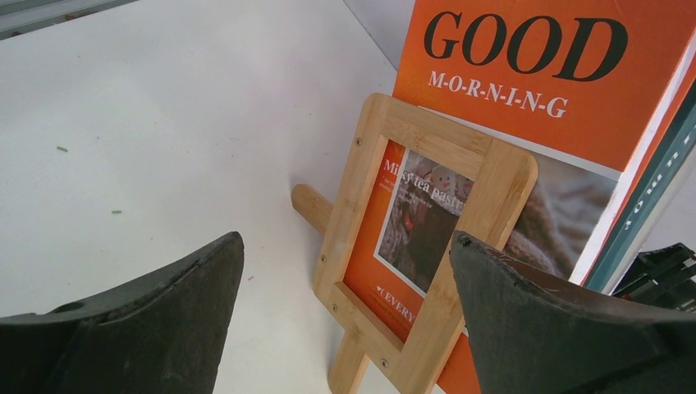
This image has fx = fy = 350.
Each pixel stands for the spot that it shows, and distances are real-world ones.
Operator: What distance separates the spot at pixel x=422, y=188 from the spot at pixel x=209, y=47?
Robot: 28.4 cm
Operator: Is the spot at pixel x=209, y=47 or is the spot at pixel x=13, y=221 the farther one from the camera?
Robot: the spot at pixel x=209, y=47
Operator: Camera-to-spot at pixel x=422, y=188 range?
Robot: 26.7 cm
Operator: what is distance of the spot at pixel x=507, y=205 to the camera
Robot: 19.8 cm
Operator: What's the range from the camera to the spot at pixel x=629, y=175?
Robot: 16.8 cm
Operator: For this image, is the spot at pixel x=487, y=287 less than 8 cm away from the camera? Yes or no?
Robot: no
